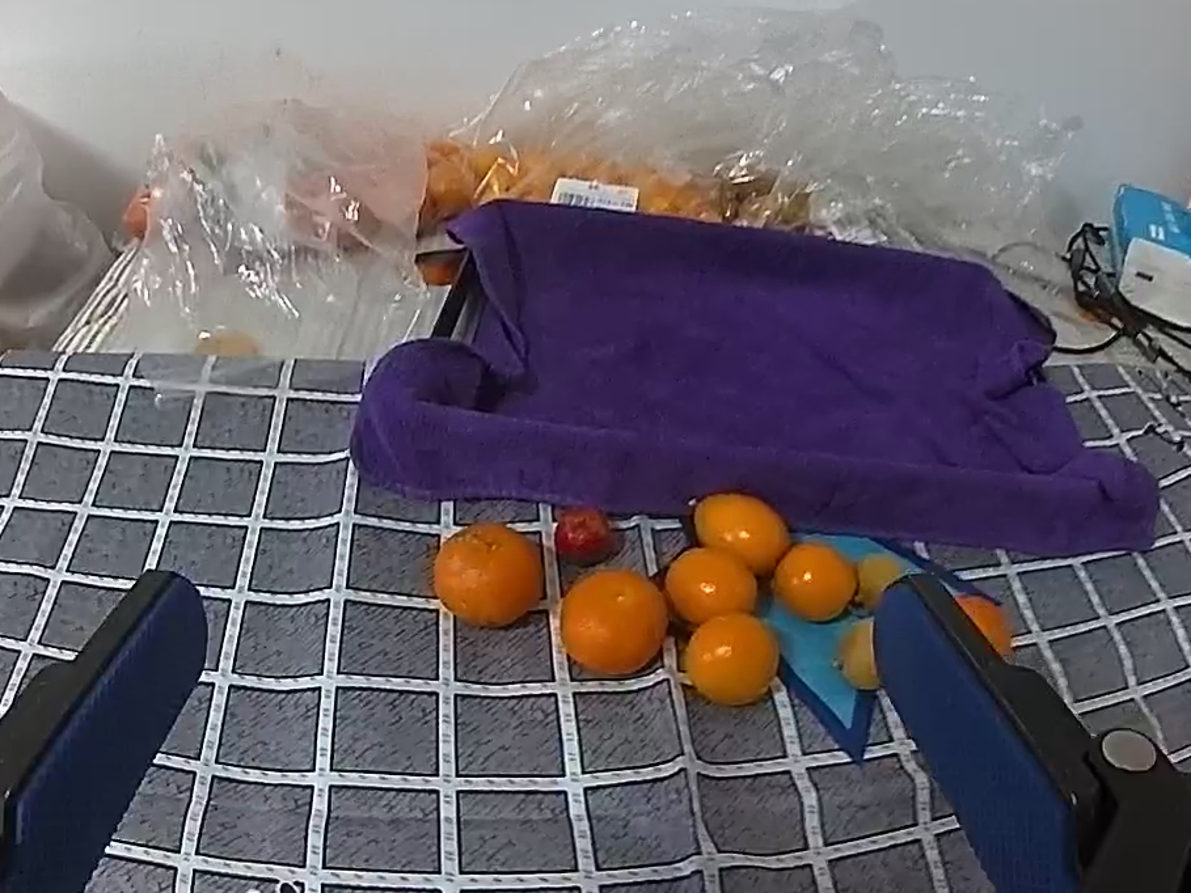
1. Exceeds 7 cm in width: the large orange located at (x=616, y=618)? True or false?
false
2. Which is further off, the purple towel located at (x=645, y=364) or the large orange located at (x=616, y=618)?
The purple towel is the more distant one.
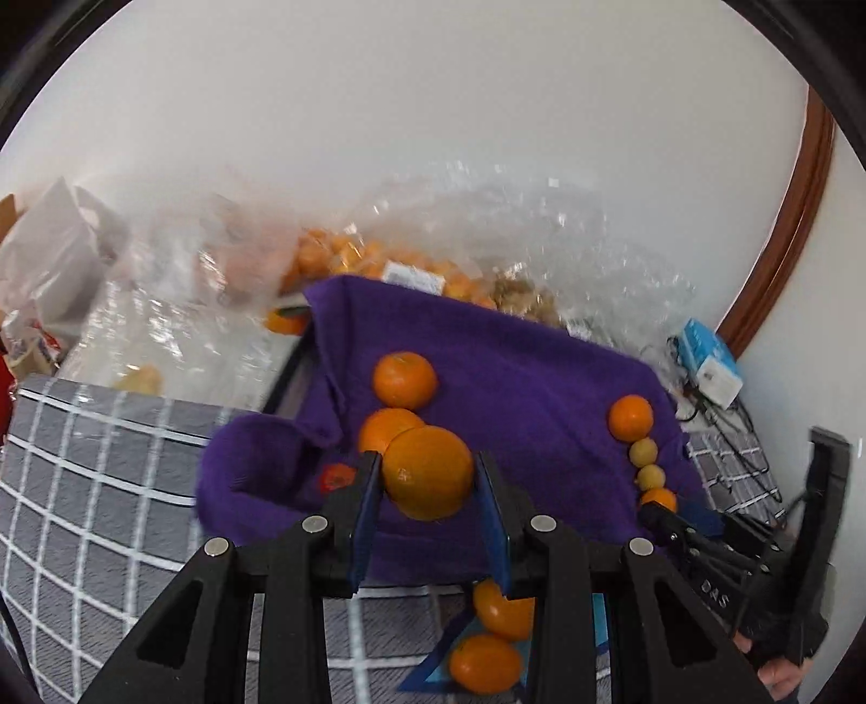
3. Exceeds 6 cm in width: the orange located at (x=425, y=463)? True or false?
false
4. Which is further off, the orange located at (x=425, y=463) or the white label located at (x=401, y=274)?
The white label is the more distant one.
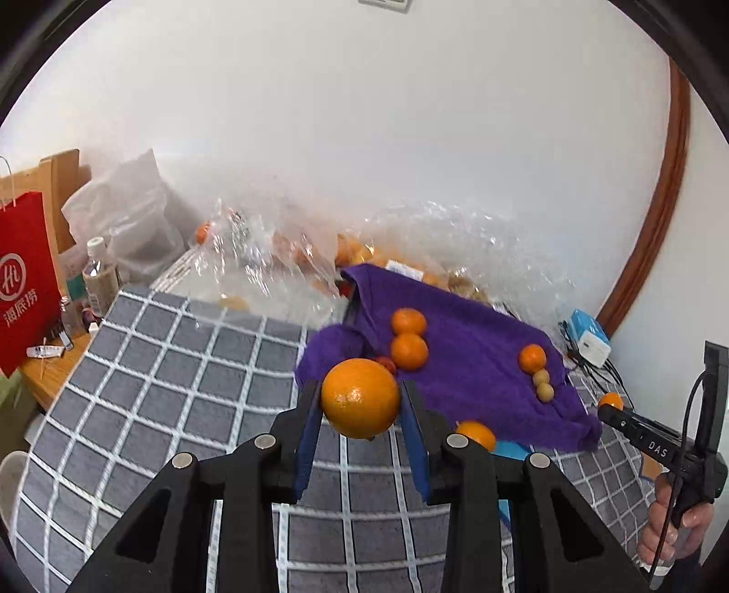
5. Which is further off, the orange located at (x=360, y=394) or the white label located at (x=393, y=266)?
The white label is the more distant one.
